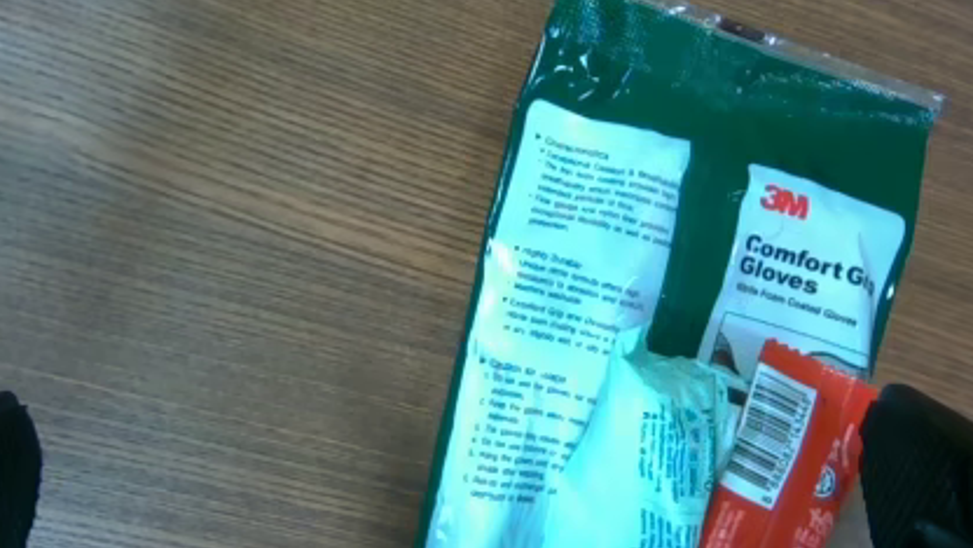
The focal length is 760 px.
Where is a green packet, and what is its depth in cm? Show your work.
Pixel: (702, 218)
Edge pixels: (477, 262), (872, 359)
Apparent size = √((872 − 477)² + (359 − 262)²) = 407 px
True size ≈ 12.8 cm
Distance from the camera = focal length × true size ÷ apparent size = 760 × 12.8 ÷ 407 = 23.9 cm
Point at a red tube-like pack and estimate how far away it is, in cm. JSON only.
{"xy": [796, 457], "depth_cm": 18.8}
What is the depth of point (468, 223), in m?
0.234
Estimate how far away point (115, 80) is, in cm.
22.2
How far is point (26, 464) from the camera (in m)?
0.087
